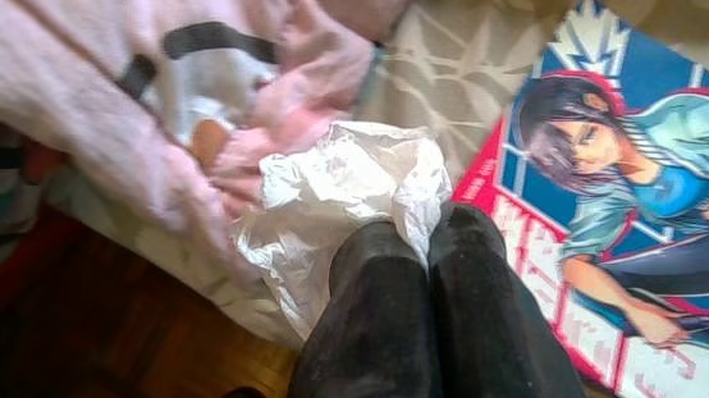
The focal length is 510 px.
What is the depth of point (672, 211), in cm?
23.4
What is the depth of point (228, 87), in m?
0.24
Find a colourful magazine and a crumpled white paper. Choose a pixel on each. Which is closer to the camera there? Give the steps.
Colourful magazine: pixel (664, 265), depth ≈ 23.4 cm
Crumpled white paper: pixel (338, 181), depth ≈ 9.8 cm
Comparison: 9.8 < 23.4
Closer: crumpled white paper
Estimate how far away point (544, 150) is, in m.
0.24
